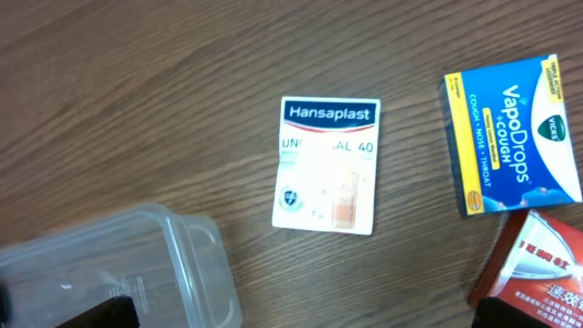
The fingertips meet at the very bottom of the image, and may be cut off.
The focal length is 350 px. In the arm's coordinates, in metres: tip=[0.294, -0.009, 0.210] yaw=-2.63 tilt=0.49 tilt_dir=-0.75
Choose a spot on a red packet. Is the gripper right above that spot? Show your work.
Red packet: pixel (554, 268)
Spot straight below the gripper: (339, 235)
Error right in the picture ≈ 0.156 m
Error up in the picture ≈ -0.016 m
Picture right, in the arm's axes = (cos(yaw), sin(yaw)) = (cos(-2.63), sin(-2.63)) = (-0.872, -0.490)
Picture up, in the arm's axes = (-sin(yaw), cos(yaw)) = (0.490, -0.872)
Move = error right · picture right + error up · picture up = 0.156 · (-0.872, -0.490) + (-0.016) · (0.490, -0.872) = (-0.144, -0.062) m
New position = tip + move = (0.294, -0.009) + (-0.144, -0.062) = (0.150, -0.071) m
Distance to move = √((-0.144)² + (-0.062)²) = 0.157 m
Lined up (within 0.02 m)? 0.157 ≥ 0.02, so no
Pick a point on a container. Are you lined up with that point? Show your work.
Container: pixel (146, 254)
Spot straight below the gripper: (339, 235)
Error right in the picture ≈ -0.186 m
Error up in the picture ≈ -0.023 m
Picture right, in the arm's axes = (cos(yaw), sin(yaw)) = (cos(-2.63), sin(-2.63)) = (-0.872, -0.490)
Picture up, in the arm's axes = (-sin(yaw), cos(yaw)) = (0.490, -0.872)
Move = error right · picture right + error up · picture up = -0.186 · (-0.872, -0.490) + (-0.023) · (0.490, -0.872) = (0.151, 0.111) m
New position = tip + move = (0.294, -0.009) + (0.151, 0.111) = (0.445, 0.102) m
Distance to move = √(0.151² + 0.111²) = 0.187 m
Lined up (within 0.02 m)? 0.187 ≥ 0.02, so no
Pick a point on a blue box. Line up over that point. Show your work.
Blue box: pixel (507, 128)
Spot straight below the gripper: (339, 235)
Error right in the picture ≈ 0.125 m
Error up in the picture ≈ 0.087 m
Picture right, in the arm's axes = (cos(yaw), sin(yaw)) = (cos(-2.63), sin(-2.63)) = (-0.872, -0.490)
Picture up, in the arm's axes = (-sin(yaw), cos(yaw)) = (0.490, -0.872)
Move = error right · picture right + error up · picture up = 0.125 · (-0.872, -0.490) + 0.087 · (0.490, -0.872) = (-0.066, -0.137) m
New position = tip + move = (0.294, -0.009) + (-0.066, -0.137) = (0.228, -0.146) m
Distance to move = √((-0.066)² + (-0.137)²) = 0.152 m
Lined up to begin with (within 0.02 m)? 0.152 ≥ 0.02, so no
